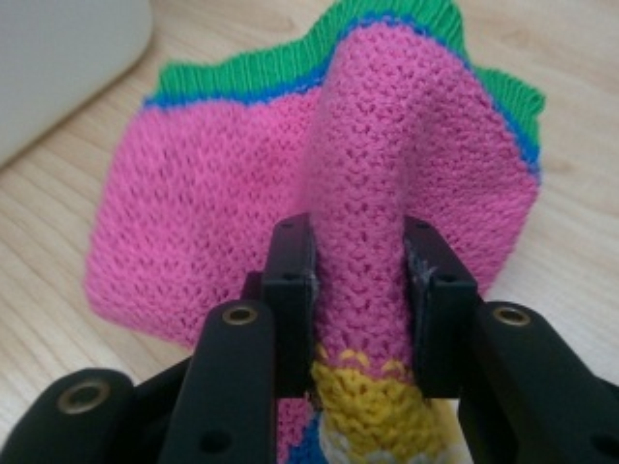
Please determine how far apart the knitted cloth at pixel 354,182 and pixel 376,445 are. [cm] 5.0
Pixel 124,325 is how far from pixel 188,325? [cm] 2.3
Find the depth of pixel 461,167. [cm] 11.1
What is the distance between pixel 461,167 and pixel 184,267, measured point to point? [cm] 7.9
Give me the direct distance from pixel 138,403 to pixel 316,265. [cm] 4.1
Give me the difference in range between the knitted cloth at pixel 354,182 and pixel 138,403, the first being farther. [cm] 2.6
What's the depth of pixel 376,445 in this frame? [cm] 7.6
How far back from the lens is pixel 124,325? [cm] 11.7
